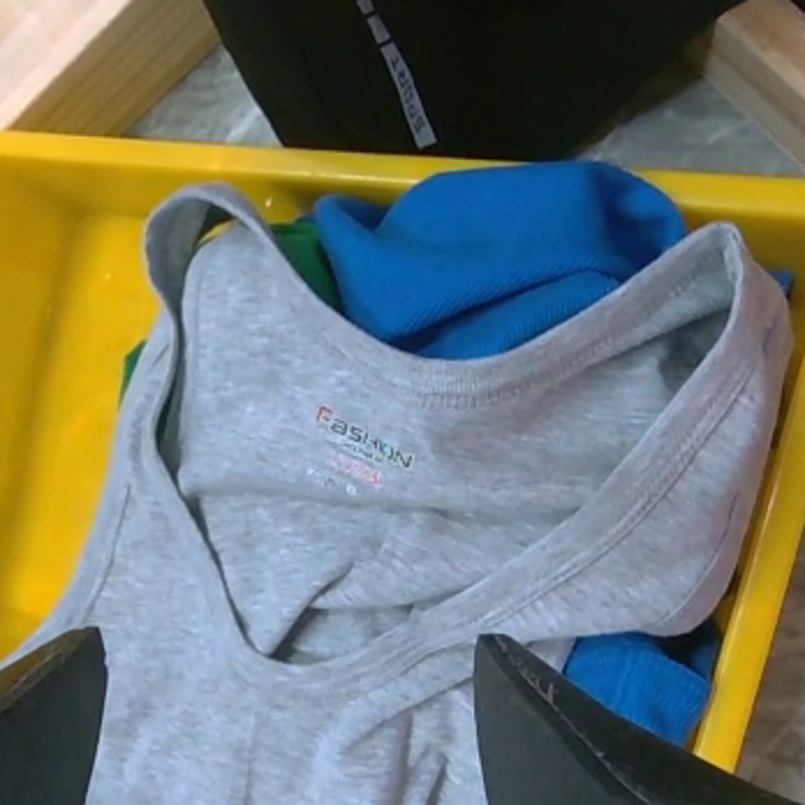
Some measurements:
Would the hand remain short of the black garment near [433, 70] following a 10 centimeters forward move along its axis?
Yes.
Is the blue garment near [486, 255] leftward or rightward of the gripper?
Right.
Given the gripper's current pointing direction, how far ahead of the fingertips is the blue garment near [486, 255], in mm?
Approx. 149 millimeters.
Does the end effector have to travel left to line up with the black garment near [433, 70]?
No.
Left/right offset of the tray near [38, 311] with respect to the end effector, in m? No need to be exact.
0.14 meters left.
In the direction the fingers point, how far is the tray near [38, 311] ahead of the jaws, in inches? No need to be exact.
Approx. 12 inches.
